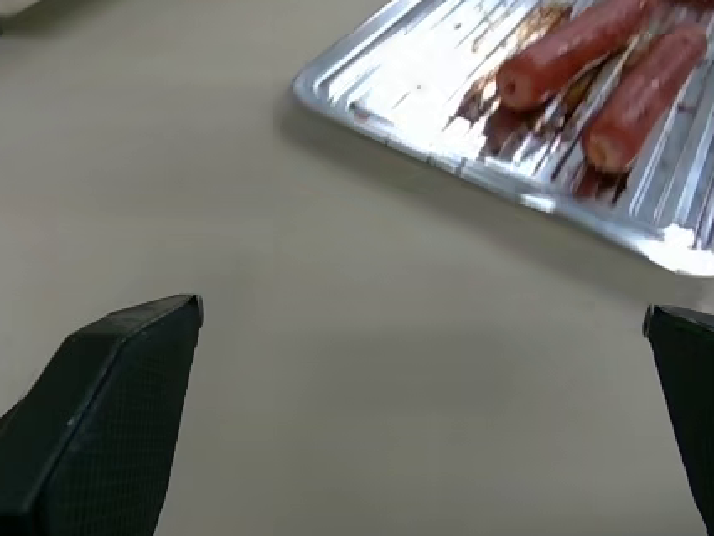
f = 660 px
Input: Given the point at <114, 330> and the point at <661, 113>, return the one farther from the camera.
Output: The point at <661, 113> lies farther out.
Input: is the point at <602, 253> more distant from the lens than the point at <466, 39>
(Y/N)
Output: N
Input: Would the point at <671, 168> be farther from the viewpoint than the point at <508, 295>? (Y/N)
Output: Y
Input: If you measured straight from the point at <114, 330> to the point at <508, 295> with a ruler, what would you get in cm?
Output: The distance is about 11.0 centimetres.
Input: Depth reading at the point at <433, 149> in cm?
Output: The camera is 20.1 centimetres from the point at <433, 149>.
